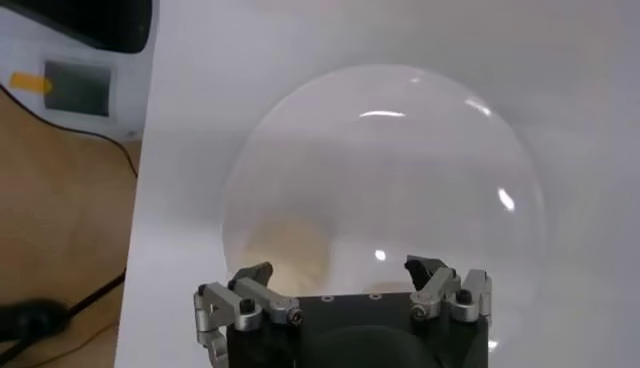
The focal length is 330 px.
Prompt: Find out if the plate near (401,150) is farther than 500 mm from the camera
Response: no

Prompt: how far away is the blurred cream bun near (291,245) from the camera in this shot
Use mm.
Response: 331 mm

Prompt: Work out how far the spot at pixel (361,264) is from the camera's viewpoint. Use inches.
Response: 13 in

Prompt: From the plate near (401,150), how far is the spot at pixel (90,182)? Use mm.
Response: 1047 mm

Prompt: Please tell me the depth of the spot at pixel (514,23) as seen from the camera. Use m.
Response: 0.36 m

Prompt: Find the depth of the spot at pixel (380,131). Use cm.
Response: 33 cm

